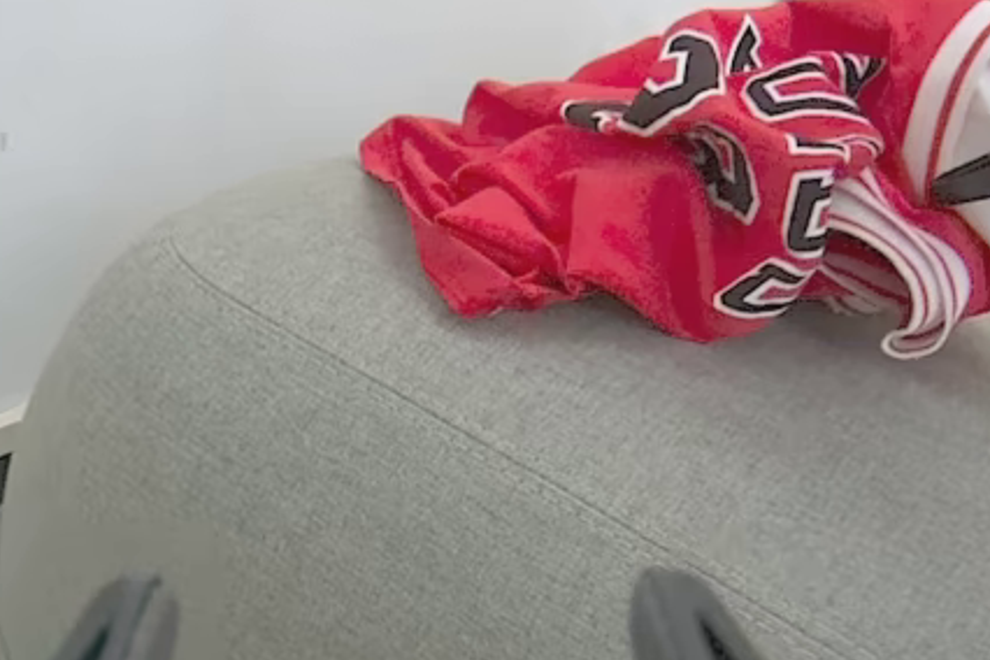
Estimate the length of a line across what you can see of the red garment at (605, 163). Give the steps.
True size ≈ 20.9 cm
Edge pixels: (361, 160), (935, 169)
Size in pixels = √((935 - 361)² + (169 - 160)²) = 574 px
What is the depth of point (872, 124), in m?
0.38
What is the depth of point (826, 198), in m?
0.35
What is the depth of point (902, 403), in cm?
37.9
